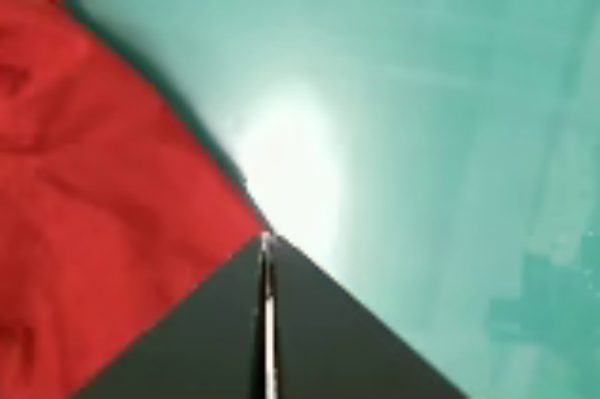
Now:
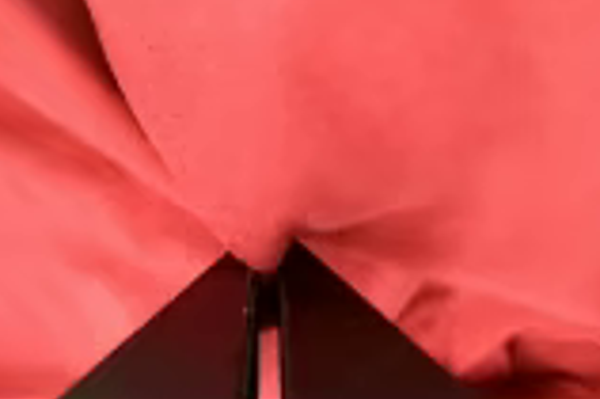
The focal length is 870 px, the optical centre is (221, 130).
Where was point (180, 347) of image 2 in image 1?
on the gripper
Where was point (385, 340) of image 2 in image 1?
on the gripper
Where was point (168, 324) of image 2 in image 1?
on the gripper
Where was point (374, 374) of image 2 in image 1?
on the gripper
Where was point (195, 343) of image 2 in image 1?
on the gripper
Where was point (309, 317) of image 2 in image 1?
on the gripper
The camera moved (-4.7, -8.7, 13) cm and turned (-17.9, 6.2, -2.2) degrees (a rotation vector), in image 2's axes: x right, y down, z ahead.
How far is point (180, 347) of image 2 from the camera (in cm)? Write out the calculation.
Same point in image 1: it moves with the camera, so can't triangulate
Depth ≈ 11.7 cm
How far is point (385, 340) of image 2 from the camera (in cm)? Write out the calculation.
Same point in image 1: it moves with the camera, so can't triangulate
Depth ≈ 12.2 cm
